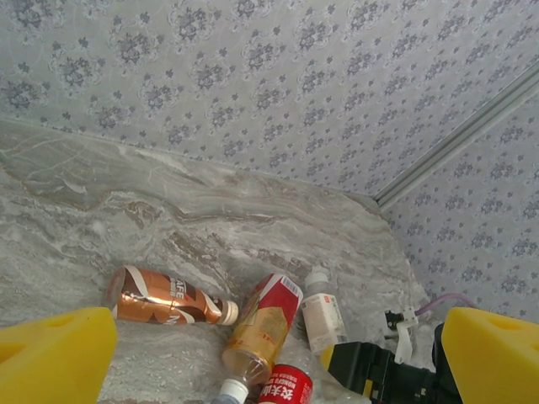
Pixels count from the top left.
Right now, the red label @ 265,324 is 35 cm from the gripper tips.
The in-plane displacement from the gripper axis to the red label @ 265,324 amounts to 1 cm left and 25 cm down.
